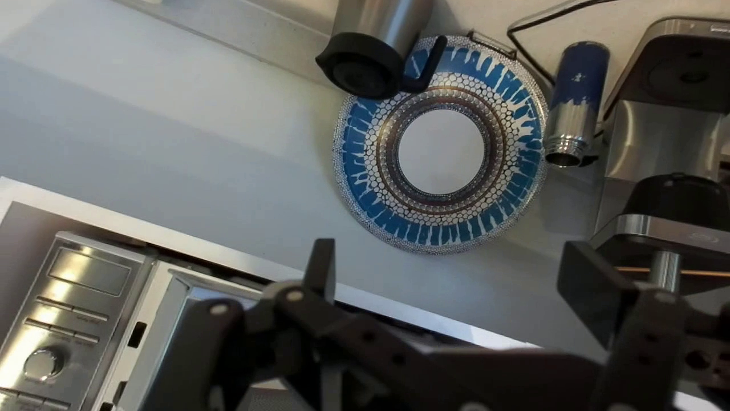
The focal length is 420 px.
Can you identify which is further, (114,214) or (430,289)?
(430,289)

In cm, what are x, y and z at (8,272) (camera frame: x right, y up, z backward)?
(-35.2, -6.4, -40.9)

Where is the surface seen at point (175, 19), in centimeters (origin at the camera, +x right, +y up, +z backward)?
(-37.6, 36.8, -81.9)

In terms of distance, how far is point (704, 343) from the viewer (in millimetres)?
112

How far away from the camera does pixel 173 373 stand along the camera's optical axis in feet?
0.284

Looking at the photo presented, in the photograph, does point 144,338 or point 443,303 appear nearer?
point 144,338

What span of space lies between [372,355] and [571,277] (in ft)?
0.330

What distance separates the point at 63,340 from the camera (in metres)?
0.395

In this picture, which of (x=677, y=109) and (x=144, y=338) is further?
(x=677, y=109)

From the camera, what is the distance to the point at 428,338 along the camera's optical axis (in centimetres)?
47.5

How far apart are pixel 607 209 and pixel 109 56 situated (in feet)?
3.526

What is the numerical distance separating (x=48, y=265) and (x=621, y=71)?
892mm

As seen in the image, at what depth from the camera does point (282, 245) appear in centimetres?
81.7

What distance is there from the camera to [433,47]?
2.345 feet

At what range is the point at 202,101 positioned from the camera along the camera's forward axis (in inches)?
32.19

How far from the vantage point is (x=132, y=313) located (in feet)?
1.377

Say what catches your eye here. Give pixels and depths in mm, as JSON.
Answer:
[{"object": "button panel", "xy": [69, 319], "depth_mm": 400}]

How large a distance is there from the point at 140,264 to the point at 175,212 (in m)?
0.386
